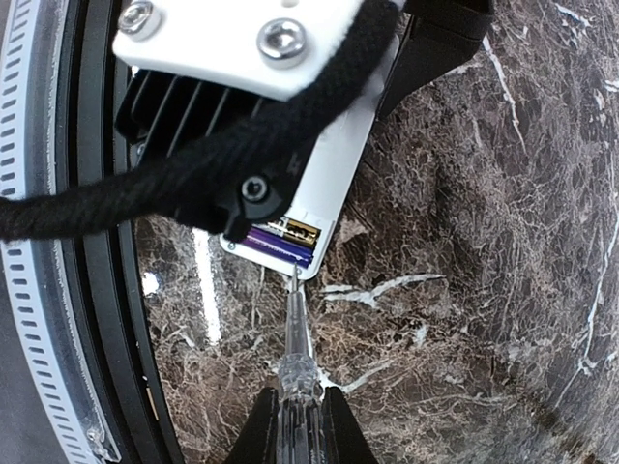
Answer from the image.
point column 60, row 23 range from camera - 0.157 meters
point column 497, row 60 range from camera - 0.165 meters
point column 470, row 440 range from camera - 0.202 meters
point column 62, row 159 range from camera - 0.171 meters
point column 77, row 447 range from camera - 0.201 meters
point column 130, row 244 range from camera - 0.180 meters
